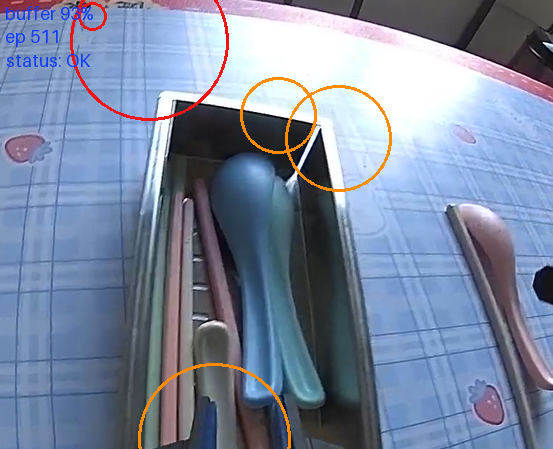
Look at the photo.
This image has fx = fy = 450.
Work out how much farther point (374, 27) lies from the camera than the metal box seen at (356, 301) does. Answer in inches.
About 11.4 inches
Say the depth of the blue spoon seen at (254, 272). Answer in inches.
About 8.3 inches
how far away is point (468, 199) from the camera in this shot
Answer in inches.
About 12.9 inches
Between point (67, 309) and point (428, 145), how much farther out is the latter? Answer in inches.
About 6.6 inches
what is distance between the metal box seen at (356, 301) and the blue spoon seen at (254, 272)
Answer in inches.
About 2.0 inches
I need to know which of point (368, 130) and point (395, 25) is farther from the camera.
Point (395, 25)
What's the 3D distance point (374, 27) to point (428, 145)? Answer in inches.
About 8.0 inches
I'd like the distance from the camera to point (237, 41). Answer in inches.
About 14.2 inches
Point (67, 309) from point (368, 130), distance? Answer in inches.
About 9.8 inches
